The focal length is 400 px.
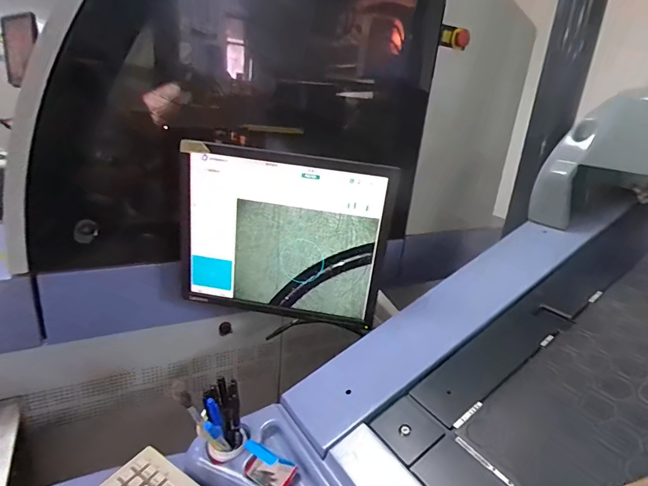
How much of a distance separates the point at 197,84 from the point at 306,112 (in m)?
0.375

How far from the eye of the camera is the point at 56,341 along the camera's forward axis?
2.598ft

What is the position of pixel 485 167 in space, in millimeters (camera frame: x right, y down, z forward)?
(524, -245, 1304)

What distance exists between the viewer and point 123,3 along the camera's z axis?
821 millimetres

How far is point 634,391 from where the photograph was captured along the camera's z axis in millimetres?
494

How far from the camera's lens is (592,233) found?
2.538ft

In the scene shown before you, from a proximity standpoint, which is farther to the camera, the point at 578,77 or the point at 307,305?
the point at 578,77

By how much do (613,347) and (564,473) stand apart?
20.4 centimetres

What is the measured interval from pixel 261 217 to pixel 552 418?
1.704 feet

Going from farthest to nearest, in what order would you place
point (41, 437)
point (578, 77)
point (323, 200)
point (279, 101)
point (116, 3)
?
point (279, 101), point (578, 77), point (41, 437), point (116, 3), point (323, 200)

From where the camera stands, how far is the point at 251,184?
2.396 ft

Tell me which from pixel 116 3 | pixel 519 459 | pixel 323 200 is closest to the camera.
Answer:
pixel 519 459

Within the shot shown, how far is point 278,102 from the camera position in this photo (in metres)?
1.479

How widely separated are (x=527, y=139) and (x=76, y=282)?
3.754ft

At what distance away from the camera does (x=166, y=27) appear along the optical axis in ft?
3.775

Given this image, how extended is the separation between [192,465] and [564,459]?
1.575 feet

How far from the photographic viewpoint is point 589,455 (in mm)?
451

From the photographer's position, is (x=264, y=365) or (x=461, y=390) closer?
(x=461, y=390)

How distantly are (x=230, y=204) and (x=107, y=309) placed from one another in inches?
13.61

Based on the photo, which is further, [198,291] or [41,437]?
[41,437]

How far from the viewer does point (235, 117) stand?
1.476 meters

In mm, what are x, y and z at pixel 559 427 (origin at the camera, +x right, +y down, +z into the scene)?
(285, 223, 485)

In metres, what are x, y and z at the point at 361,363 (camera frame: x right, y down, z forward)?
(0.063, 0.204, 0.684)
